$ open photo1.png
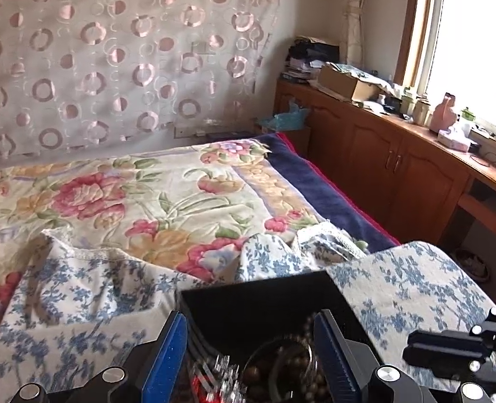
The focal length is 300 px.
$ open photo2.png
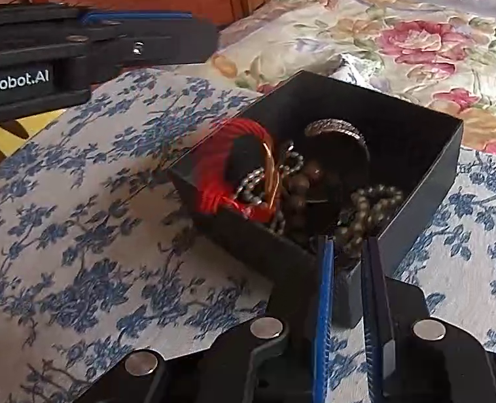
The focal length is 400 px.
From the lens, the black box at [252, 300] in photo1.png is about 22 cm away.
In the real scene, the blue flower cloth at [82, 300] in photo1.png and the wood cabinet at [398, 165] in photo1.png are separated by 141 cm, point to point.
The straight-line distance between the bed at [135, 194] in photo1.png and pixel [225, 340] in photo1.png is 82 cm.
